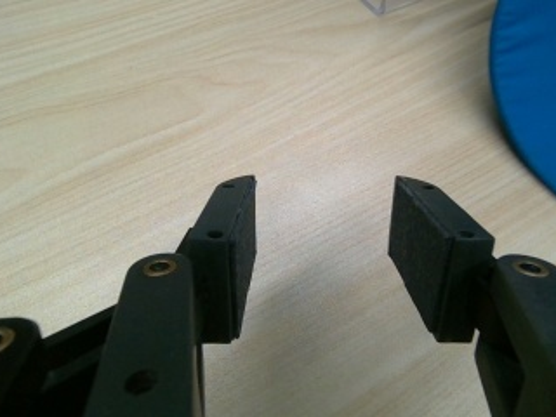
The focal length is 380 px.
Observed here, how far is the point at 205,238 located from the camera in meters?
0.075

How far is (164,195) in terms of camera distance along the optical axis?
0.145m

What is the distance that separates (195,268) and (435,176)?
0.349ft

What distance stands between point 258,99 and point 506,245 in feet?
0.380

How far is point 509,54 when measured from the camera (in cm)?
14.9

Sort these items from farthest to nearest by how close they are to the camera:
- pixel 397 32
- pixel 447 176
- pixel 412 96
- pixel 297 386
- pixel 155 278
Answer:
pixel 397 32
pixel 412 96
pixel 447 176
pixel 297 386
pixel 155 278

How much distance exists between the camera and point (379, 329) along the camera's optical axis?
117 mm

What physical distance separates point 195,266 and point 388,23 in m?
0.175

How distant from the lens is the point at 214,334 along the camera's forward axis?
81 mm

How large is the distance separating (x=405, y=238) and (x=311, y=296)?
41mm

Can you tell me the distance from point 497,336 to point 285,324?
0.065m

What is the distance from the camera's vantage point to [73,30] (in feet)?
0.649

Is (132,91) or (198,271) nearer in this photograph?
(198,271)

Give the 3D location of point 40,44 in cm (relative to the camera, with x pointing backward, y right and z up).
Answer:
(-19.3, -11.7, 8.1)

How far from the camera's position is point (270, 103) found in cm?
16.7

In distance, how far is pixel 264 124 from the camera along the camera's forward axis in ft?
0.528

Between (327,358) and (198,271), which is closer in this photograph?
(198,271)

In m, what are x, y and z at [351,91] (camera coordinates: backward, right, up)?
(-0.169, 0.034, 0.053)

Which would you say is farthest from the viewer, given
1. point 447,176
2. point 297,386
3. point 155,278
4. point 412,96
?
point 412,96

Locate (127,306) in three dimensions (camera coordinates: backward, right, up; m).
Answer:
(-0.062, -0.024, -0.016)

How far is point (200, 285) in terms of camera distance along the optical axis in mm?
77

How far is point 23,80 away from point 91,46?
0.114 ft

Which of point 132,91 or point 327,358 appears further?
point 132,91
